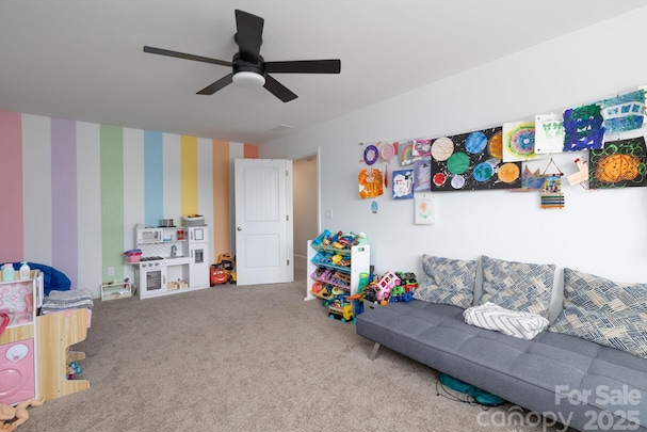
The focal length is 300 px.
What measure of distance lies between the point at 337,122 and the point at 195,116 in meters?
1.87

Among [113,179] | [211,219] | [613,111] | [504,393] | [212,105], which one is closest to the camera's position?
[504,393]

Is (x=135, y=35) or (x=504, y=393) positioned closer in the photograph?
(x=504, y=393)

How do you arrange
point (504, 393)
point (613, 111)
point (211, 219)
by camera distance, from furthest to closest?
point (211, 219)
point (613, 111)
point (504, 393)

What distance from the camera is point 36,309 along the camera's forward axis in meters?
2.01

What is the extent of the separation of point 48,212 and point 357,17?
4509 mm

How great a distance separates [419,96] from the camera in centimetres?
309

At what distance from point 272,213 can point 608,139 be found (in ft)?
13.1

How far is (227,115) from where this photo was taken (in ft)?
12.9

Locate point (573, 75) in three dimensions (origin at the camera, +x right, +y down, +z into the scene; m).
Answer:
(1.77, -0.99, 2.13)

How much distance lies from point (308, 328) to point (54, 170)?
156 inches

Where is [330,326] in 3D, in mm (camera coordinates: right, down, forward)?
(78, 1151, 3096)

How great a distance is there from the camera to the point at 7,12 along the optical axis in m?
1.87

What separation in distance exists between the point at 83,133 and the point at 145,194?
3.58 ft

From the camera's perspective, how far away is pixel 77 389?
2035 millimetres

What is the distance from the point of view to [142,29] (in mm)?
2063

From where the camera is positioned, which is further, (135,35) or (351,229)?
(351,229)

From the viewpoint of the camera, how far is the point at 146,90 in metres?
3.07

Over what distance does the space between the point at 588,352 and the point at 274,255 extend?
395 cm

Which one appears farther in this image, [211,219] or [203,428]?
[211,219]

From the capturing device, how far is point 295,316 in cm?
340

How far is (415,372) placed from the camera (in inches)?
87.5

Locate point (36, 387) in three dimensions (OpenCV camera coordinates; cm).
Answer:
(-184, 110, 192)
